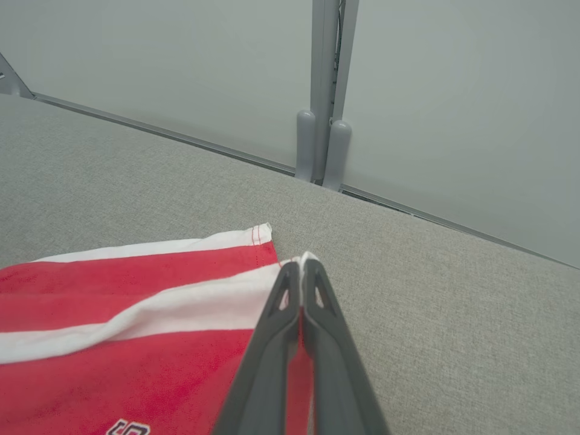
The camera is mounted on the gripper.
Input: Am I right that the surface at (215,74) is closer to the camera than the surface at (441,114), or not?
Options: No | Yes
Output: No
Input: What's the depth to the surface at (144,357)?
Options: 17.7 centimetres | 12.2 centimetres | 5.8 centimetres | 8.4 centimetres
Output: 17.7 centimetres
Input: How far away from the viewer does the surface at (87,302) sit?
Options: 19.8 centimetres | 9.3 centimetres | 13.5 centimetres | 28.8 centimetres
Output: 19.8 centimetres
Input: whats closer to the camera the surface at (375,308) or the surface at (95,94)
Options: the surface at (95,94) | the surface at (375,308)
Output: the surface at (375,308)
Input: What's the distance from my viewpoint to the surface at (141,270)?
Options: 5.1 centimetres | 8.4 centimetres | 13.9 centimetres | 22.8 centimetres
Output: 22.8 centimetres
